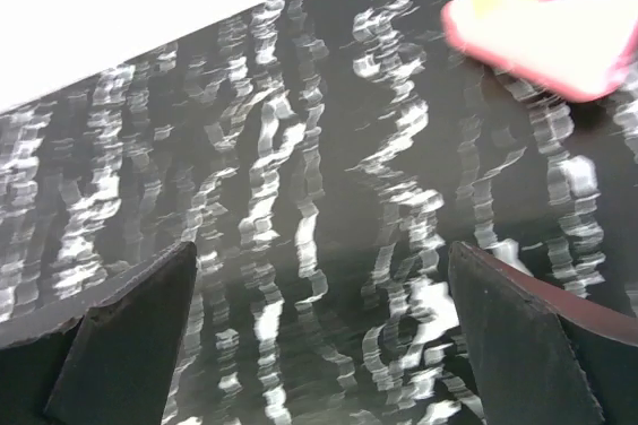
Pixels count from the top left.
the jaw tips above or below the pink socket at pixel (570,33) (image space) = below
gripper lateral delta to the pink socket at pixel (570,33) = 16.1 centimeters right
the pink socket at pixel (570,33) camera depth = 28.3 centimeters
